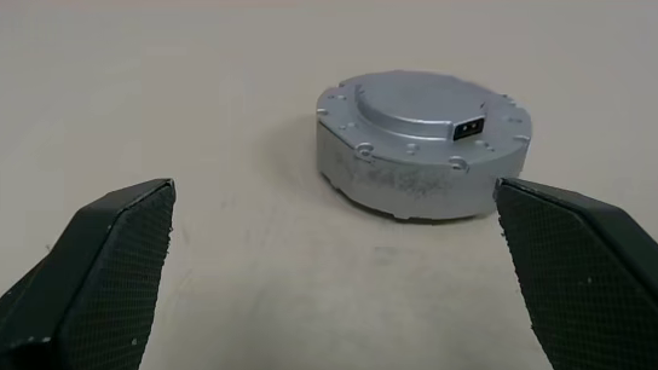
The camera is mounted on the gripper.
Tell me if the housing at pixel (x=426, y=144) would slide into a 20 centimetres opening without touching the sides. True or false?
true
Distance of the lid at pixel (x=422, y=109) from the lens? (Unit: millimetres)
192 millimetres
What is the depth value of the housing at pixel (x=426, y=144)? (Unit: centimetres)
18.3 centimetres
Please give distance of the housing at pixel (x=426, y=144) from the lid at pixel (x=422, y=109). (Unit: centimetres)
1.7 centimetres
